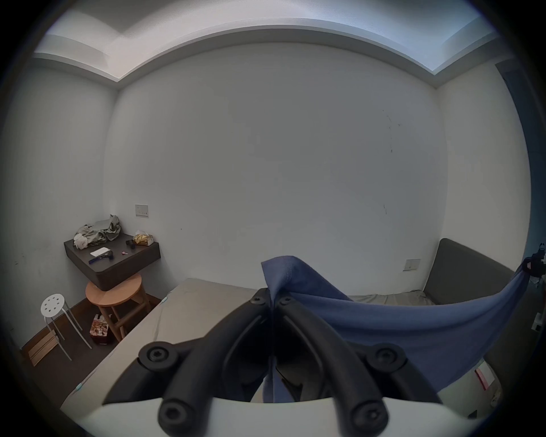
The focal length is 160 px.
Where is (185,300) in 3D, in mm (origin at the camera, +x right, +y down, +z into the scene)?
(-558, 512, 844)

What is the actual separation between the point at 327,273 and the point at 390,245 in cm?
48.3

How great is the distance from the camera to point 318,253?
0.971 m

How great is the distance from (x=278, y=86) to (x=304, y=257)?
1109mm

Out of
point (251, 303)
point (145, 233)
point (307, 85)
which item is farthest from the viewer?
point (145, 233)

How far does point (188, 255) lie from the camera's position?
107.0 centimetres

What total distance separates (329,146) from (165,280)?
64.57 inches

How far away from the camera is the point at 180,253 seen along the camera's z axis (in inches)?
42.33

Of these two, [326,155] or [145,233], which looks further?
[145,233]

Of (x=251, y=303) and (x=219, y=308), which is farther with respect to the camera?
(x=219, y=308)

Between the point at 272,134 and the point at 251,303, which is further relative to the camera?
the point at 272,134

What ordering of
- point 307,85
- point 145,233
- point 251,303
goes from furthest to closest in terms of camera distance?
point 145,233 > point 307,85 > point 251,303

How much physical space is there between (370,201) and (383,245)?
324mm

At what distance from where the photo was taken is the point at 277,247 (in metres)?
0.989

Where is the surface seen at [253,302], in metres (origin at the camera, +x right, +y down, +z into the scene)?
(-0.012, 0.050, 0.089)

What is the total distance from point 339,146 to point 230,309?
1.156 metres

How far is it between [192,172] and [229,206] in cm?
34.6

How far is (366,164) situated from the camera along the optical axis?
84.3cm

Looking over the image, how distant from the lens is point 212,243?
1.029 m

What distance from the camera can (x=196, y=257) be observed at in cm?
106.5

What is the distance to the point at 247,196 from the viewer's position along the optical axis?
948 millimetres

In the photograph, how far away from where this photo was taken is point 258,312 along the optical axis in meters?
0.079

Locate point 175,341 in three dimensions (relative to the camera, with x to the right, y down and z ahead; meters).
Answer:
(-0.465, 0.582, 0.531)
